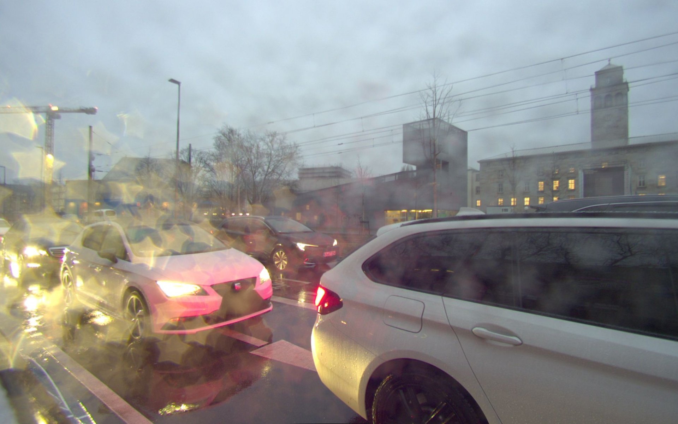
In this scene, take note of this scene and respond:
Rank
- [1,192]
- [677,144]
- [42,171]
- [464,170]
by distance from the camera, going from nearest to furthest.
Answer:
[42,171], [464,170], [1,192], [677,144]

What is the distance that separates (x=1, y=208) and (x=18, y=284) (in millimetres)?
62115

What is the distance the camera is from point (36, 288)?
8753 mm

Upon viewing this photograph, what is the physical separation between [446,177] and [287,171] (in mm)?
43431

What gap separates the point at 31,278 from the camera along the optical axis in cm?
892

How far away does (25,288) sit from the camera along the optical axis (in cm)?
848

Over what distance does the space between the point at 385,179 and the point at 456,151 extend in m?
10.0

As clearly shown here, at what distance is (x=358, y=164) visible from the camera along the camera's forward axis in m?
26.0

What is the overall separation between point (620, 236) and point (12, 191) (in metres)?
66.2

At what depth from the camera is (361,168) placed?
26.1 meters

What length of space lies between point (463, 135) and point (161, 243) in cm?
4842

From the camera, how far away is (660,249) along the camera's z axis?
1.47 metres

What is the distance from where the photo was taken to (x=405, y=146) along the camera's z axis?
148ft

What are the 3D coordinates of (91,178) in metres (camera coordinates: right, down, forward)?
(-20.42, -2.60, 29.72)

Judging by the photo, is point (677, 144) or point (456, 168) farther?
point (677, 144)

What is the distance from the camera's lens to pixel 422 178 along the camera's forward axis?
143ft

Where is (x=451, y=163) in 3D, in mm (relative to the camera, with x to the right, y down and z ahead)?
(15193, -5920, 45494)

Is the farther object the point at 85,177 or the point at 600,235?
the point at 85,177

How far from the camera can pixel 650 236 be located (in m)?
1.53

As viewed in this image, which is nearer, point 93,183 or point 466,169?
point 93,183

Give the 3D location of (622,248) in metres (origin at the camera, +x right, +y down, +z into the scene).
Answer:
(1.26, 0.16, 1.54)

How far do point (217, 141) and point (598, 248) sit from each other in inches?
3234

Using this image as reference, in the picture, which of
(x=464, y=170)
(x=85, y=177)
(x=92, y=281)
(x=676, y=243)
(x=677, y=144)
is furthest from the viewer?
(x=677, y=144)
